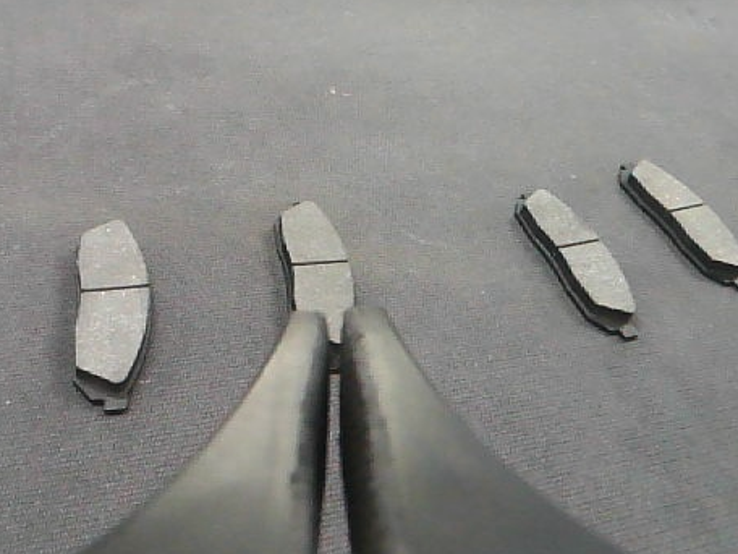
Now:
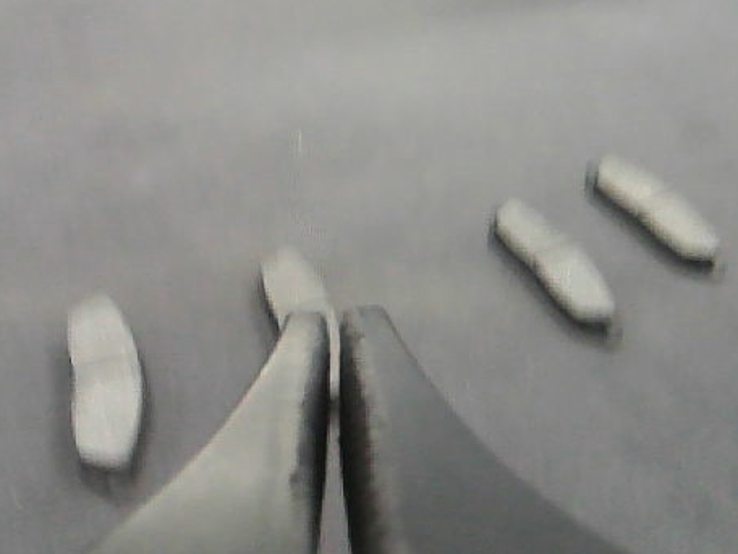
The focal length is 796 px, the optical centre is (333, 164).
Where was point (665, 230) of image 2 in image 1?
[695, 236]
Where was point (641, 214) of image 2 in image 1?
[670, 221]
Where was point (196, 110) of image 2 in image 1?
[231, 45]
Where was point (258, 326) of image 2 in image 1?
[272, 270]
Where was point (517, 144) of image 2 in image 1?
[552, 128]
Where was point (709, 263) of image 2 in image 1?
[734, 278]
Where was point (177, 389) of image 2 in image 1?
[182, 320]
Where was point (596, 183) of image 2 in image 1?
[627, 184]
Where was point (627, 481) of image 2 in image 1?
[625, 480]
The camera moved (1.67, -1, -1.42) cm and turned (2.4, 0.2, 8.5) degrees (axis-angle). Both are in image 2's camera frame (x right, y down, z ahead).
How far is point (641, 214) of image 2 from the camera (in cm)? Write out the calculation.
In image 1: (670, 221)
Lens distortion: small
With the camera's turn undone = (670, 221) rotated by (-2.4, -0.2, -8.5) degrees = (675, 204)
Parallax in x = 675 − 641 = 34 px
Pixels from centre = 675 − 333 = 342 px
Depth = (focal length × move right − pixels from centre × move ahead) / parallax = (796 × 1.67 − 342 × (-1.42)) / 34 = (1329.32 − (-485.64)) / 34 = 1814.96 / 34 = 53.4 cm
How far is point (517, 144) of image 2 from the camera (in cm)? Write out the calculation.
In image 1: (552, 128)
Lens distortion: small
With the camera's turn undone = (552, 128) rotated by (-2.4, -0.2, -8.5) degrees = (543, 130)
Parallax in x = 543 − 517 = 26 px
Pixels from centre = 543 − 333 = 210 px
Depth = (focal length × move right − pixels from centre × move ahead) / parallax = (796 × 1.67 − 210 × (-1.42)) / 26 = (1329.32 − (-298.2)) / 26 = 1627.52 / 26 = 62.6 cm
